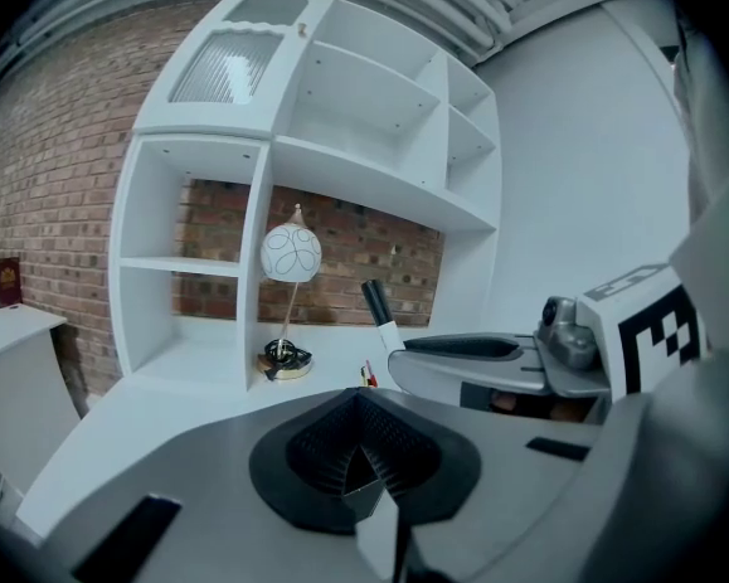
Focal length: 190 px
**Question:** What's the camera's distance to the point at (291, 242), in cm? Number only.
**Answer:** 34.1

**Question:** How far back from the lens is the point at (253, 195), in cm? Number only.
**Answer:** 28.3

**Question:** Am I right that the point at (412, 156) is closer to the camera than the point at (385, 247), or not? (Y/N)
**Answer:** Y.

